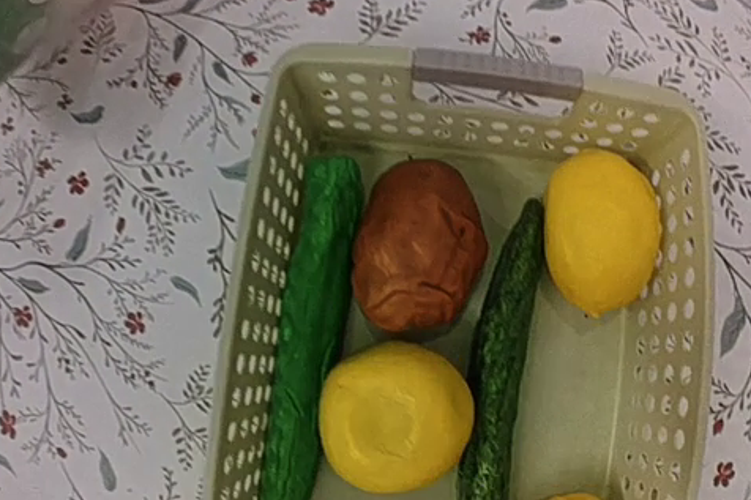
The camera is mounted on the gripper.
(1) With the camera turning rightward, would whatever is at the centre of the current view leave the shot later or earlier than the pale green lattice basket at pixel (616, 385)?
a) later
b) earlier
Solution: b) earlier
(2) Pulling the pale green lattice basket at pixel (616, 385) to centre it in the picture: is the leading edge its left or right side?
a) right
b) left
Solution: b) left
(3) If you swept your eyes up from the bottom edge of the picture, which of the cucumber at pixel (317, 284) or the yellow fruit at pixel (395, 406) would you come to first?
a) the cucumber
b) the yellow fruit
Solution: b) the yellow fruit
